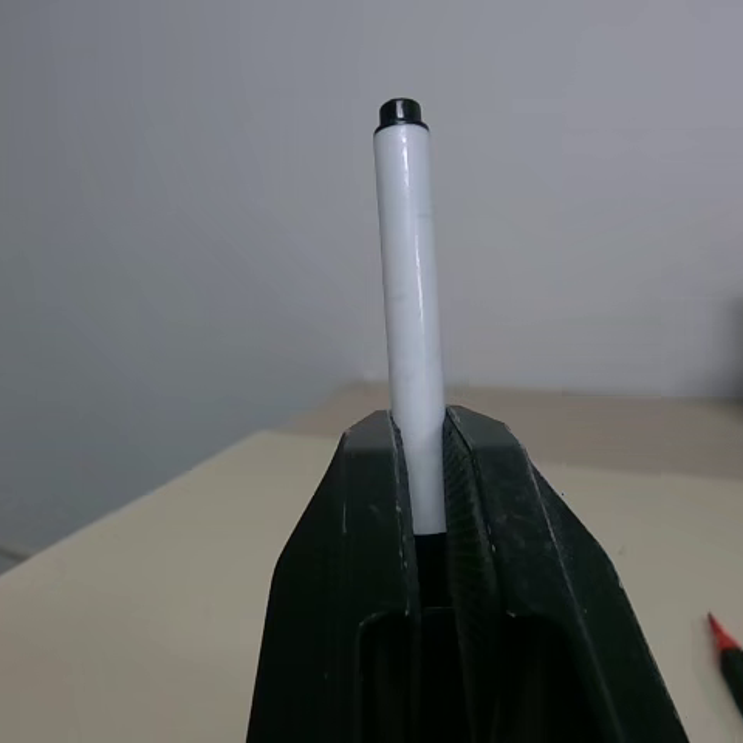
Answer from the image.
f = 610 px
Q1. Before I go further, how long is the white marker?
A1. 6.9cm

